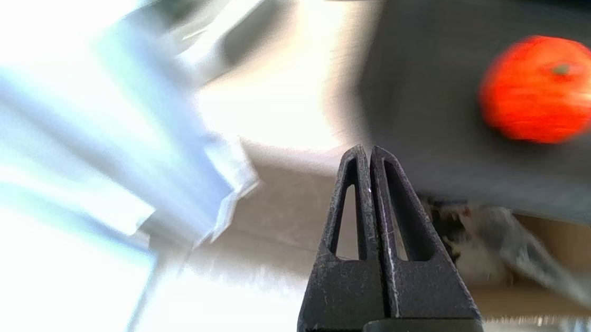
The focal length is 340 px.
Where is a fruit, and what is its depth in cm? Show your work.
Position in the image: (547, 85)
Edge pixels: (539, 142), (555, 37)
Size in the image = sqrt((555 - 539)^2 + (142 - 37)^2) = 106 px
Real size ≈ 7.5 cm
Depth = focal length * real size / size in the image = 340 * 7.5 / 106 = 24.1 cm
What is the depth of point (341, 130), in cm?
30.2
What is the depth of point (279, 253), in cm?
114.3
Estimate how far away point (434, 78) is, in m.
0.311
